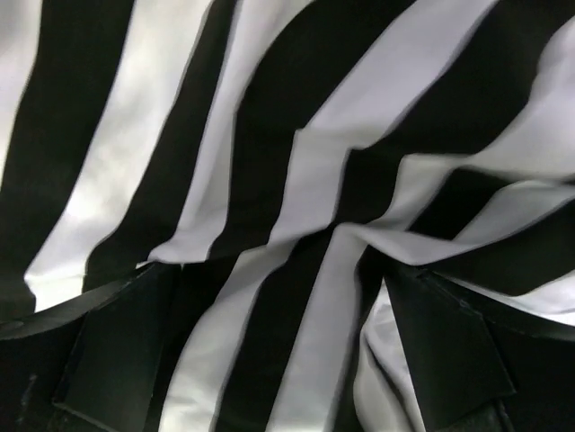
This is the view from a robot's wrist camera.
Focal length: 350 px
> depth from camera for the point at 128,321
around 10.4 cm
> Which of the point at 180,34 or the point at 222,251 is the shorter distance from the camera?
the point at 180,34
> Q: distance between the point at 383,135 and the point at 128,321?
around 9.5 cm
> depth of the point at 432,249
around 11.6 cm
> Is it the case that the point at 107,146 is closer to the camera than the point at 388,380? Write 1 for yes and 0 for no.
1
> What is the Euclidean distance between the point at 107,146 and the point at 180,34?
around 4.3 cm
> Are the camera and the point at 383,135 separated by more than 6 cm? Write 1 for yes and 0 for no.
1
